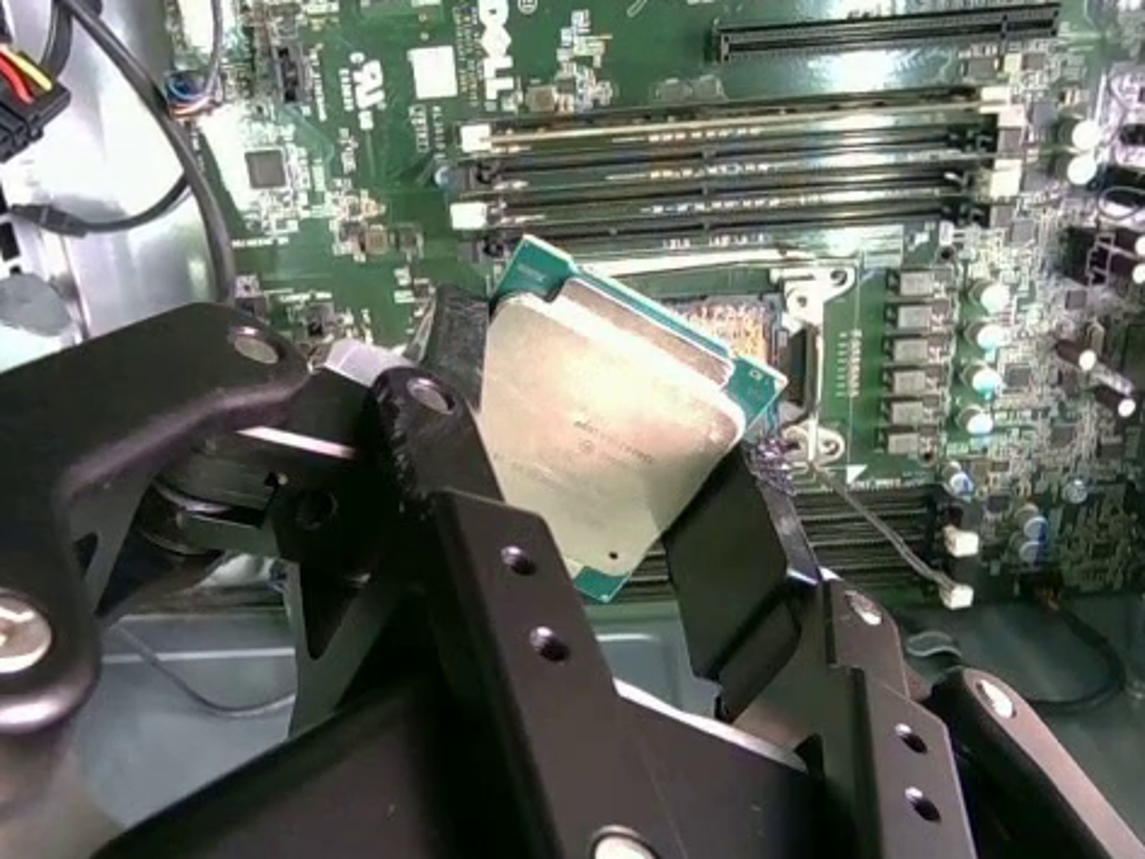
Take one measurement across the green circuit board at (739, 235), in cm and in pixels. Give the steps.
Actual size: about 25.0 cm
Edge pixels: (231, 216), (1065, 248)
Apparent size = sqrt((1065 - 231)^2 + (248 - 216)^2) = 835 px
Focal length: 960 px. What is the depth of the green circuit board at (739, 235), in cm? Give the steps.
Depth = focal length * actual size / apparent size = 960 * 25.0 / 835 = 28.7 cm
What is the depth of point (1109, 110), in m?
0.267
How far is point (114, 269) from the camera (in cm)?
30.7
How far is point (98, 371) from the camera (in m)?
0.093
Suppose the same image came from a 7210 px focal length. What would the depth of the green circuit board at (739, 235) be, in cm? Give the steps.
Depth = focal length * actual size / apparent size = 7210 * 25.0 / 835 = 215.9 cm
